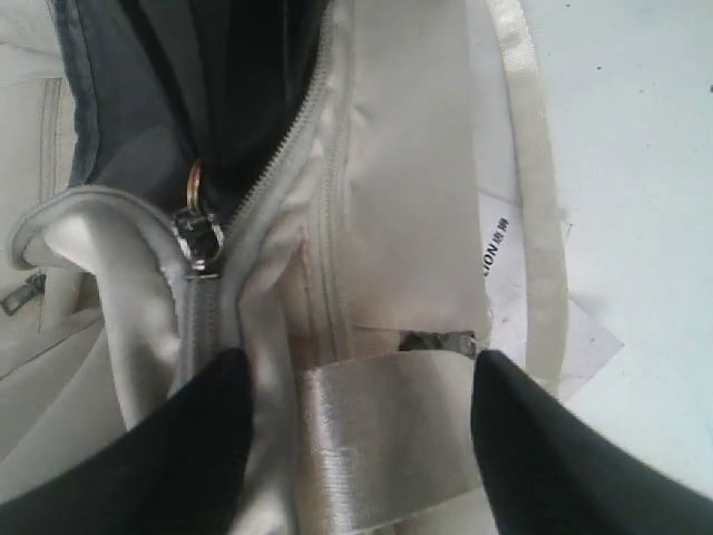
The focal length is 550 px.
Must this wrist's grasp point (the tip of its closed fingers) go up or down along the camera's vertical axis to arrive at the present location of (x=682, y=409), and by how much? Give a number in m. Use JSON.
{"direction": "down", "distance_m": 0.044}

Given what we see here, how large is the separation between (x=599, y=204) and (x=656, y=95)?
6.6 cm

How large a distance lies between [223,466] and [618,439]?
0.222 meters

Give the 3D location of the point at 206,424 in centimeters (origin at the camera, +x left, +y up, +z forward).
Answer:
(2.4, -2.9, 8.9)

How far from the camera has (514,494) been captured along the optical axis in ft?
0.301

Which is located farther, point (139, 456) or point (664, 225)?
point (664, 225)

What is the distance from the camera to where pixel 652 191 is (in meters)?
0.280

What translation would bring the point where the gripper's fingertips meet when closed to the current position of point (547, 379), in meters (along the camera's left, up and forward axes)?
(-0.093, -0.035, 0.151)

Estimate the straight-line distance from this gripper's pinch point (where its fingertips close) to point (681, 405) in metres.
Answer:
0.202

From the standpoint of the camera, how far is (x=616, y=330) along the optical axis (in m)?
0.268

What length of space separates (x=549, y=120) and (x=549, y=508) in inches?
10.45

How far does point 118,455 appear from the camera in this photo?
0.078 m

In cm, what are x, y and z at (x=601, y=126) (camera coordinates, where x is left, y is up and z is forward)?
(-13.2, 6.3, 29.7)

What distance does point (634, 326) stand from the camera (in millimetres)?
266

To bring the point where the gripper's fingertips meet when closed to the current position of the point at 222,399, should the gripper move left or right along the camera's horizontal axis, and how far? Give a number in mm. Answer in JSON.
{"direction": "left", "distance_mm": 25}

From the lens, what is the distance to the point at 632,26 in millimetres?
305

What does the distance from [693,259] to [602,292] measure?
0.144 feet

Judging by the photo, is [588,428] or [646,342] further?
[646,342]

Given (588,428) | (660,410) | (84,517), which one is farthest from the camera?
(660,410)

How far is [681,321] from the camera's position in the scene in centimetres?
26.0

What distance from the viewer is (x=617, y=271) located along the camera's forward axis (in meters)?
0.275

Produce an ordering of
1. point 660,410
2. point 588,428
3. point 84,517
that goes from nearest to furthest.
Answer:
point 84,517
point 588,428
point 660,410

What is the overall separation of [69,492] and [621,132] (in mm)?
298

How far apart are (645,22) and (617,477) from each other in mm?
304

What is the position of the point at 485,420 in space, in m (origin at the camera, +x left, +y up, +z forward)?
(-0.025, -0.034, 0.106)

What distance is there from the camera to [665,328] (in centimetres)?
26.2

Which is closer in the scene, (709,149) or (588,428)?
(588,428)
